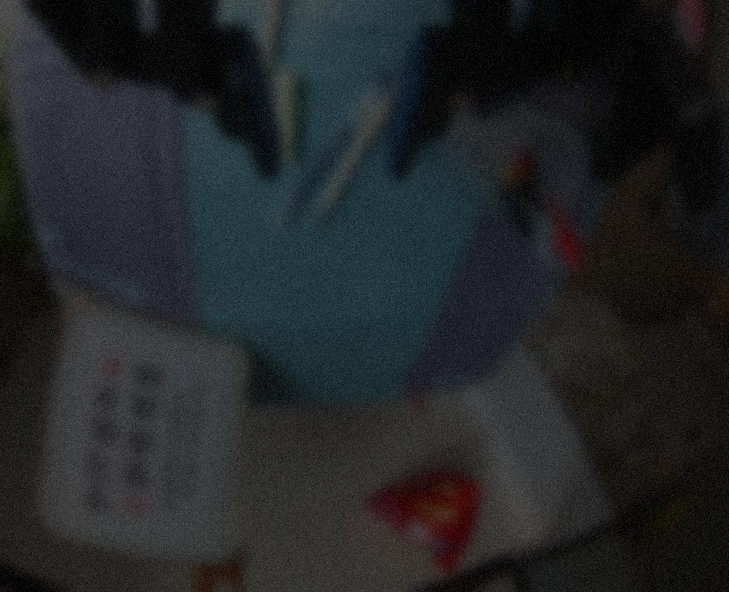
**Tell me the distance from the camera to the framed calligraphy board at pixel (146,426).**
0.261 metres.

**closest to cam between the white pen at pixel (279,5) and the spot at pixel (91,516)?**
The white pen at pixel (279,5).

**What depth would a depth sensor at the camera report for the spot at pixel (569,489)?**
0.588 metres.

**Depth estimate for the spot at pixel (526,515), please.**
0.558 metres.

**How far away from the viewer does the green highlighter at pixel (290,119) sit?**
0.205 metres.

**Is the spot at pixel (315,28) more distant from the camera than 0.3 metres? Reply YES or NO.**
NO.

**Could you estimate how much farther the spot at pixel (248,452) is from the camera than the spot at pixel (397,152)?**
0.477 metres.

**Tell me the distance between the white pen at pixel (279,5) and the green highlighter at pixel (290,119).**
0.079 metres.

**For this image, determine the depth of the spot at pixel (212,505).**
0.270 metres.

